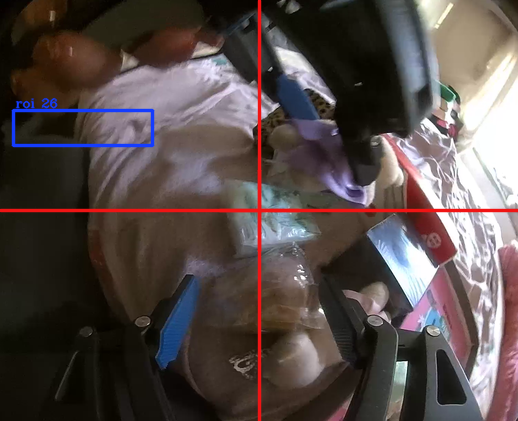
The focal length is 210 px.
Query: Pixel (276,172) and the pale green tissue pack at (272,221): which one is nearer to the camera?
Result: pale green tissue pack at (272,221)
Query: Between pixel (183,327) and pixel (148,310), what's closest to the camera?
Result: pixel (183,327)
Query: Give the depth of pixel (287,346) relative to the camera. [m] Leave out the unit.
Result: 0.096
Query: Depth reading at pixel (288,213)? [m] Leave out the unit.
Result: 0.163
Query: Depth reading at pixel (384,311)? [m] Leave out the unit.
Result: 0.125
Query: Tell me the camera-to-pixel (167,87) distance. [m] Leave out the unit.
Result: 0.229
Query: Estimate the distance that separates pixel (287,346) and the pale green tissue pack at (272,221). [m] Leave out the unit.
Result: 0.083
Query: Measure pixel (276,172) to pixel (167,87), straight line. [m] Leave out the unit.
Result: 0.194
